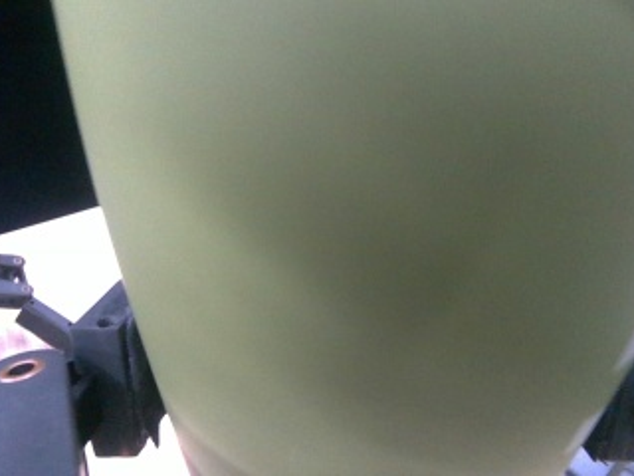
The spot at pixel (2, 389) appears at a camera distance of 5.8cm.
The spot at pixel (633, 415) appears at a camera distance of 7.0cm.
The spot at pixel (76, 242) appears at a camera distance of 39.5cm.
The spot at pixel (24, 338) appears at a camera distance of 29.4cm.
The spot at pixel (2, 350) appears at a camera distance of 28.5cm.
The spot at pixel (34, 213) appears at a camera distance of 72.8cm.
